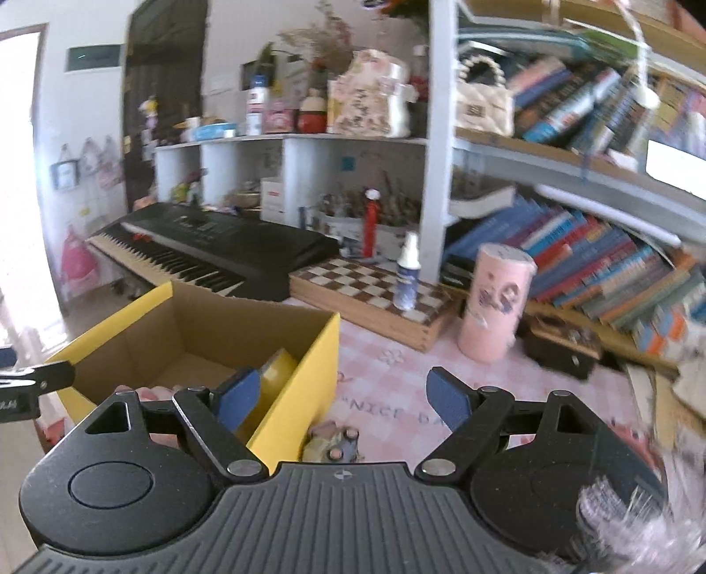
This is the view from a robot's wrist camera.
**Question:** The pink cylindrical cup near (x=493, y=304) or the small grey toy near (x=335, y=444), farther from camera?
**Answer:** The pink cylindrical cup

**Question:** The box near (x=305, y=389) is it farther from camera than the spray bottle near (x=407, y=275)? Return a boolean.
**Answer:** False

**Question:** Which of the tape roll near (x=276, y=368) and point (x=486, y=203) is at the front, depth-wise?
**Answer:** The tape roll near (x=276, y=368)

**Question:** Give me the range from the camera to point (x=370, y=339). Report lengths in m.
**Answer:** 0.503 m

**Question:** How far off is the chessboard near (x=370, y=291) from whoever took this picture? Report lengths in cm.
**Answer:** 55.0 cm

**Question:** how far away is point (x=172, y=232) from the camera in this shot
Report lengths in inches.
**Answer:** 33.6 in

